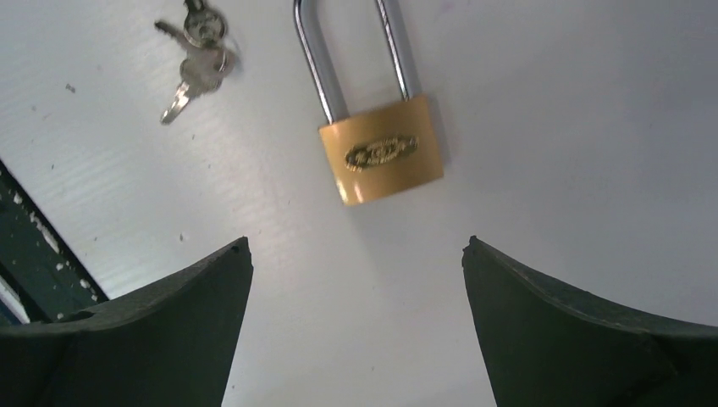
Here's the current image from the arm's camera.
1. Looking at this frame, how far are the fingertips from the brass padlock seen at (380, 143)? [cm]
6.1 centimetres.
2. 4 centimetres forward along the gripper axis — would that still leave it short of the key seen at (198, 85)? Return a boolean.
True
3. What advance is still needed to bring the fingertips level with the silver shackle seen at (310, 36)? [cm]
9.9 centimetres.
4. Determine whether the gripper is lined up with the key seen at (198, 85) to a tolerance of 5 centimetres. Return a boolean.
False
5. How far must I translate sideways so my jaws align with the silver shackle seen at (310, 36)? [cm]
Left: 2.4 centimetres.
